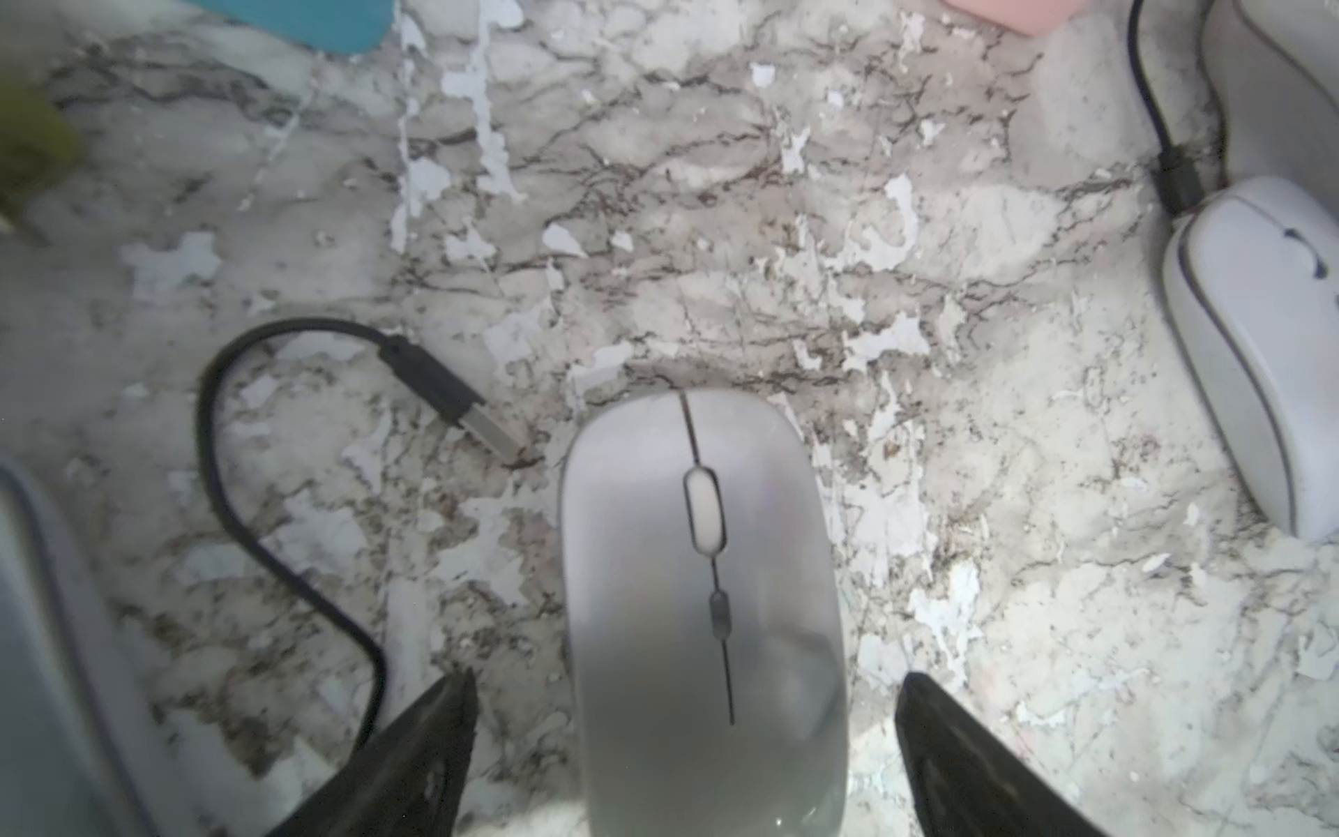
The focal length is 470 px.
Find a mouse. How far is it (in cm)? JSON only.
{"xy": [699, 577], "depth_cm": 9.4}
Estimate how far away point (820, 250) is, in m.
0.12
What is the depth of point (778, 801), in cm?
9.5
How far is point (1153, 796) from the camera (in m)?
0.15
